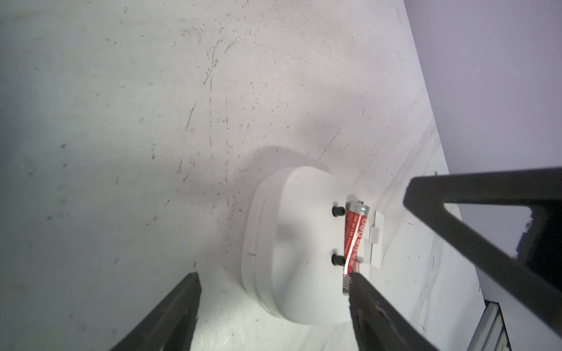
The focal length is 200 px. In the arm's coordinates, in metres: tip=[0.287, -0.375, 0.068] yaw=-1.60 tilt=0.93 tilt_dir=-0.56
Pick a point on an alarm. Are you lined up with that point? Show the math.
Alarm: pixel (289, 243)
Spot straight below the gripper: (263, 280)
Gap right in the picture ≈ 0.013 m
Gap up in the picture ≈ 0.017 m
Picture right, in the arm's axes = (cos(yaw), sin(yaw)) = (cos(-1.60), sin(-1.60)) = (-0.029, -1.000)
Picture up, in the arm's axes = (-sin(yaw), cos(yaw)) = (1.000, -0.029)
Move = gap right × picture right + gap up × picture up = 0.013 × (-0.029, -1.000) + 0.017 × (1.000, -0.029) = (0.017, -0.013) m
Target = tip + move = (0.287, -0.375) + (0.017, -0.013) = (0.304, -0.388) m
Distance to move = √(0.017² + (-0.013)²) = 0.021 m
Lined up (within 0.02 m)? 0.021 ≥ 0.02, so no
